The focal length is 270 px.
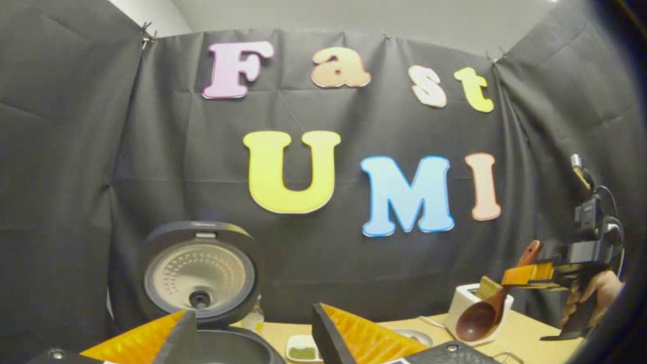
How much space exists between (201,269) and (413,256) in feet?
2.51

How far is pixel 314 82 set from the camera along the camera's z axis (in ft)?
3.43

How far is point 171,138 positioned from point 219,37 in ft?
2.19

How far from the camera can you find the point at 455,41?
2.43 m

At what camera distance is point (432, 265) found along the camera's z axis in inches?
36.77

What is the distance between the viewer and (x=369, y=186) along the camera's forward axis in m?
0.95

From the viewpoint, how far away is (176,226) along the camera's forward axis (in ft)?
1.29

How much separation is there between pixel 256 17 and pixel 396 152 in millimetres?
2639

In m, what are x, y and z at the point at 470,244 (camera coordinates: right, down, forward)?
(0.635, 0.285, 0.963)

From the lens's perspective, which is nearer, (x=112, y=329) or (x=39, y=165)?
(x=39, y=165)

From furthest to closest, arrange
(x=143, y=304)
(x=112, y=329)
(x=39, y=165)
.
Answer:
(x=112, y=329)
(x=39, y=165)
(x=143, y=304)

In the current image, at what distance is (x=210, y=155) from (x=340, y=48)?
81.8cm

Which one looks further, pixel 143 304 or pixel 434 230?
pixel 434 230

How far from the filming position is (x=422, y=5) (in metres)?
2.04

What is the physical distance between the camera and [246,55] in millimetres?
1070

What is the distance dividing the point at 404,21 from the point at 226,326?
3.19 m

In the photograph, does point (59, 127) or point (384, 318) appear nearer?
point (59, 127)

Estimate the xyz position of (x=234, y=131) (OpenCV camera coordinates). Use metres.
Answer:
(-0.340, -0.224, 0.963)

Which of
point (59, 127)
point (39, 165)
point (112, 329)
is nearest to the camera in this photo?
point (39, 165)

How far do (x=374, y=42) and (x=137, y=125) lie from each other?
1195 mm

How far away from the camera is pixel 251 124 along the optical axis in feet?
3.21

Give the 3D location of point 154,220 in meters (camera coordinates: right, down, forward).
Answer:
(-0.619, 0.170, 0.830)

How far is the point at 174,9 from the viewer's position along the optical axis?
78.78 inches
